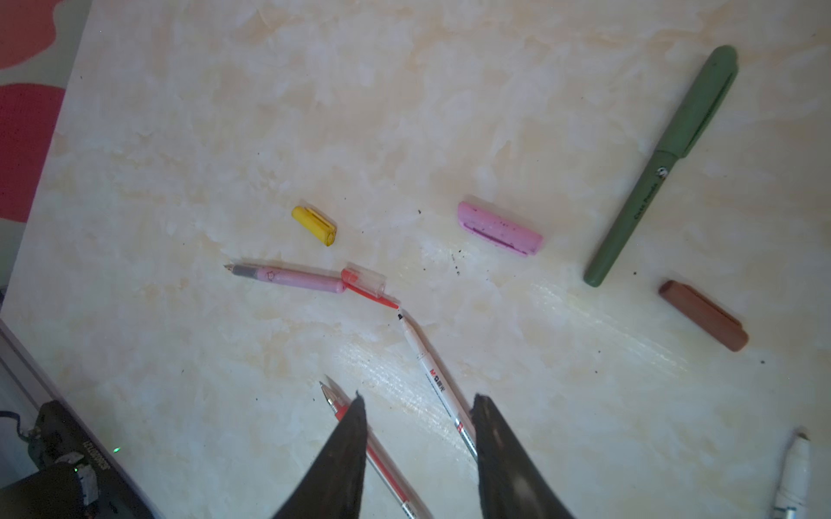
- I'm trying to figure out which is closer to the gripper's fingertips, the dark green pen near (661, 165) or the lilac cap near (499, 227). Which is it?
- The lilac cap
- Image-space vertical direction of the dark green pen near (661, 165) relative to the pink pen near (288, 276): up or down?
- Up
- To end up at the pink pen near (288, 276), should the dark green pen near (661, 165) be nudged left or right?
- Left
